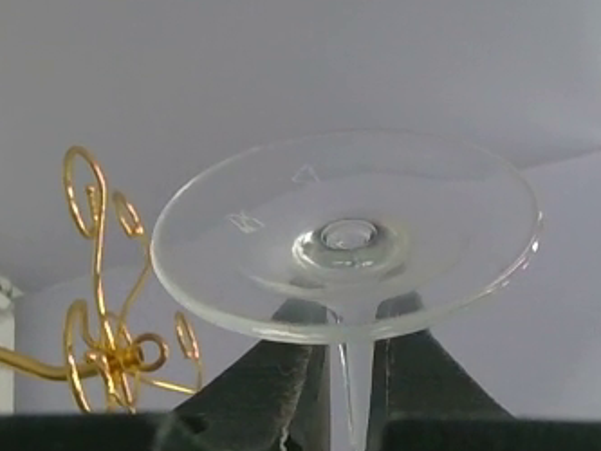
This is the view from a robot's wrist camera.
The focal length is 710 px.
How far is point x=64, y=40 from where the picture was taken? (Unit: meters) About 0.689 m.
How far is point x=40, y=125 from where the picture was taken? (Unit: meters) About 0.789 m.
How far is point x=396, y=267 from where the picture was taken? (Unit: meters) About 0.115 m.
How far is point x=8, y=358 from where the picture was taken? (Unit: meters) About 0.425 m.
